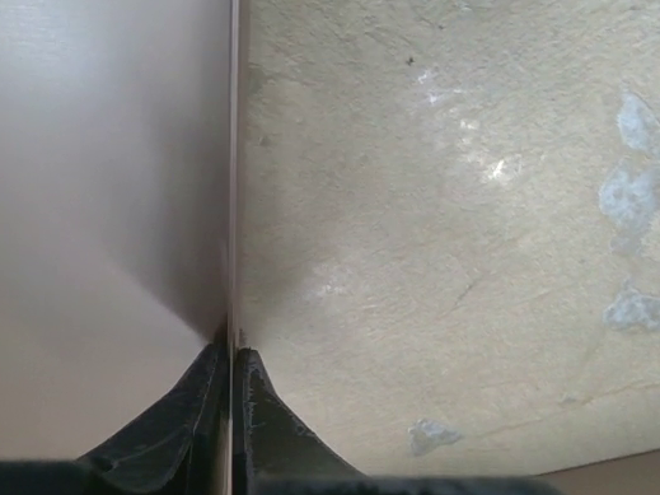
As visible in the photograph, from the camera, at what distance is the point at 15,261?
13.2 centimetres

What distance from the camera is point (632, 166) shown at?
13.0cm

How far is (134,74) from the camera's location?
4.31 inches

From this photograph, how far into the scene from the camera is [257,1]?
10.4cm

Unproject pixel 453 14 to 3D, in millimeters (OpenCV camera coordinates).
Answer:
(23, -44, 110)

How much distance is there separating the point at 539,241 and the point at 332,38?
2.77 inches

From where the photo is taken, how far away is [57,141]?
0.116m

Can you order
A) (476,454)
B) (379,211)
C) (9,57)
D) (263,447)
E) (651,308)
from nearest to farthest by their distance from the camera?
(263,447)
(9,57)
(379,211)
(651,308)
(476,454)

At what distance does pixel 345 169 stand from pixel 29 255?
3.23 inches

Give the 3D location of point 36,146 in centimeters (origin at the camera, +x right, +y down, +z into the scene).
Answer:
(-6.6, -2.3, 11.6)

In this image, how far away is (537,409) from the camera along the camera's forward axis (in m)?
0.174

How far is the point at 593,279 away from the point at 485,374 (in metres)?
0.040

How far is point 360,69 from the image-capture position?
4.45 inches

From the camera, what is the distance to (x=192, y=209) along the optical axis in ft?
0.418

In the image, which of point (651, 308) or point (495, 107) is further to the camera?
point (651, 308)

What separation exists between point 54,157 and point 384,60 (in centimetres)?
7.5

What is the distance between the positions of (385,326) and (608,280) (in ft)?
0.186

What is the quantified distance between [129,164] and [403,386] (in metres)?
0.101

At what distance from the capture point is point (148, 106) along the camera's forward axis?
0.372ft

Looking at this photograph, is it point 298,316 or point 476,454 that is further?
point 476,454

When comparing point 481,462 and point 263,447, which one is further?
point 481,462

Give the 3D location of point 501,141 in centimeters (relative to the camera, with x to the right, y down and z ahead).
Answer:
(3.7, -2.3, 12.5)

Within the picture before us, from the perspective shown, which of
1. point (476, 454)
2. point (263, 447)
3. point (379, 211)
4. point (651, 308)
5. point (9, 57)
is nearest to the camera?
point (263, 447)
